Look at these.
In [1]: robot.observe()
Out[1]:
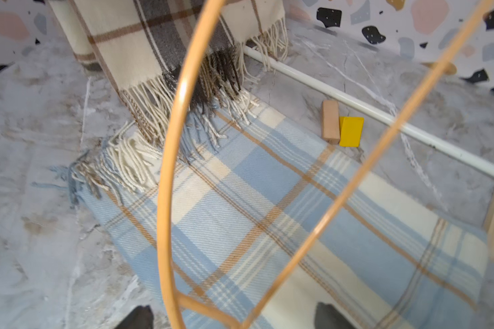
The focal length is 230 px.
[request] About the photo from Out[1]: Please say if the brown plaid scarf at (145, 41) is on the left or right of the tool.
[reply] left
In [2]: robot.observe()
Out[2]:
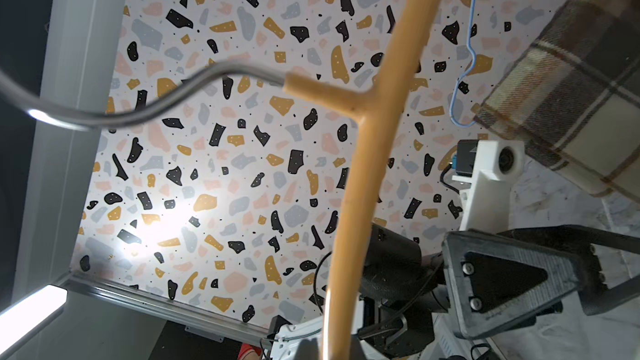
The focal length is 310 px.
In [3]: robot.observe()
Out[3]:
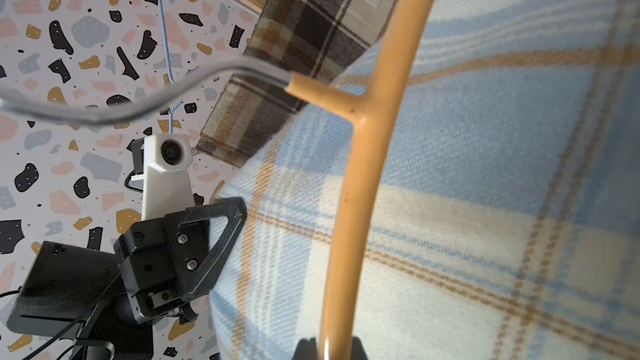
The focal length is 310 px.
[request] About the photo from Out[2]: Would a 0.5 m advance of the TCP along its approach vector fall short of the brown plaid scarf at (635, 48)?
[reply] no
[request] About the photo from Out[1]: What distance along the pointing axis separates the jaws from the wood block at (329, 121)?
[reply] 0.300 m
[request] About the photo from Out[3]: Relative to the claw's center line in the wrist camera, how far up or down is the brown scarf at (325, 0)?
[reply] up 0.102 m
